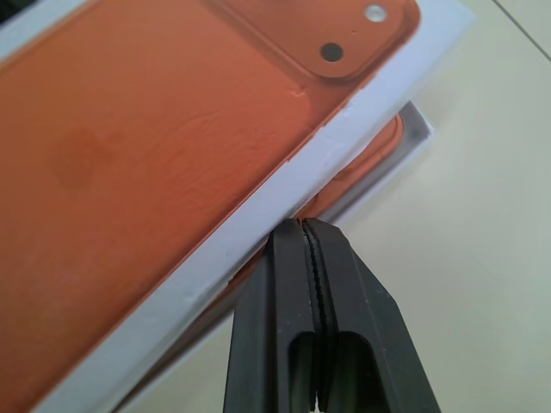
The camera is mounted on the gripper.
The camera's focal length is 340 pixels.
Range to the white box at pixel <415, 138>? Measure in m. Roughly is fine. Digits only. 0.16
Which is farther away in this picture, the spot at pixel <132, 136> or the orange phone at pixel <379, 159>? orange phone at pixel <379, 159>
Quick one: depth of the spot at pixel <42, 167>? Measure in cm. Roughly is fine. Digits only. 9
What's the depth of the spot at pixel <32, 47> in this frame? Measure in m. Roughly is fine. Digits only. 0.10
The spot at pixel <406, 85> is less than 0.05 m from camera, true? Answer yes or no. no
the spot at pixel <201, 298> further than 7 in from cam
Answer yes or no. no
